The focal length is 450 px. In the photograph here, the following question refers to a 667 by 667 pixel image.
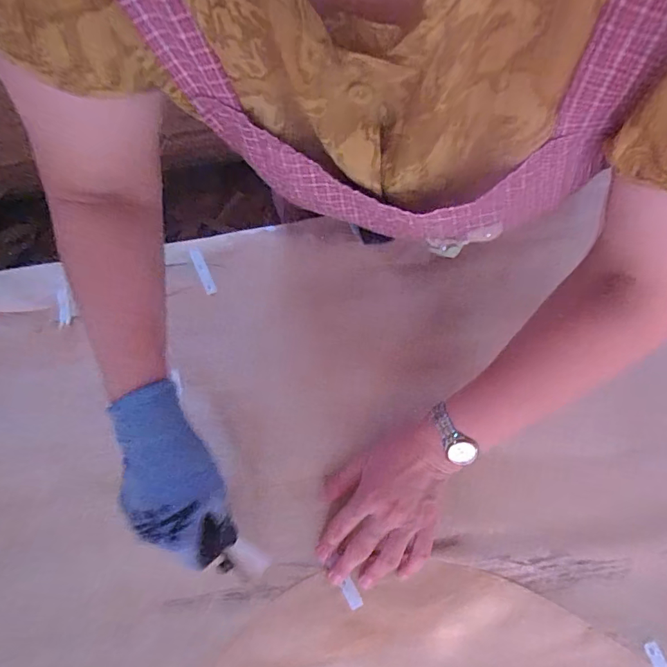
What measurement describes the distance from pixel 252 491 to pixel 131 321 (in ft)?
0.655

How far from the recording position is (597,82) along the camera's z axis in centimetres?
19.6

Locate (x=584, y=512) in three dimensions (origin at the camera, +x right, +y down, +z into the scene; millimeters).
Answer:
(249, 180, 428)

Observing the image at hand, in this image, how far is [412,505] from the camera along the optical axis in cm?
39.6

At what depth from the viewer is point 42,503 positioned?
44.2 cm

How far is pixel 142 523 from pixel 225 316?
0.267 m

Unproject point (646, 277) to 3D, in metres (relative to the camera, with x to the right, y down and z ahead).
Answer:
(0.211, -0.035, 0.308)

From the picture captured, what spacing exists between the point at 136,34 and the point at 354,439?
35.4 centimetres

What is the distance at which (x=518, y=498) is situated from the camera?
435mm

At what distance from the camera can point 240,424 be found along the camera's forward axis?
1.588ft

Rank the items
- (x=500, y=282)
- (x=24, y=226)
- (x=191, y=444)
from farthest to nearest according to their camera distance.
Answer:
(x=24, y=226) → (x=500, y=282) → (x=191, y=444)

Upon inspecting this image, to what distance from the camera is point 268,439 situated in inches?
18.64

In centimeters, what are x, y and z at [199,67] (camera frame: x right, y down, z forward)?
(-7.0, -13.6, 25.6)

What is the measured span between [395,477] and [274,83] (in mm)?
315

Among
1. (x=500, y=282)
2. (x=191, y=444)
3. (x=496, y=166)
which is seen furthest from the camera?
(x=500, y=282)

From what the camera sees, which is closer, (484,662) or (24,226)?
(484,662)

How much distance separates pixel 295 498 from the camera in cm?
44.1

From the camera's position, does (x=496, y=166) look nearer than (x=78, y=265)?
Yes

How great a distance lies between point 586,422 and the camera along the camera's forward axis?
0.467m

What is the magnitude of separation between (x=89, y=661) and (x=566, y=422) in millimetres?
522

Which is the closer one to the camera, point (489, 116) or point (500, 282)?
point (489, 116)

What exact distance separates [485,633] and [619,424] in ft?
0.837

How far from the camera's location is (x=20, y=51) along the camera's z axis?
9.81 inches
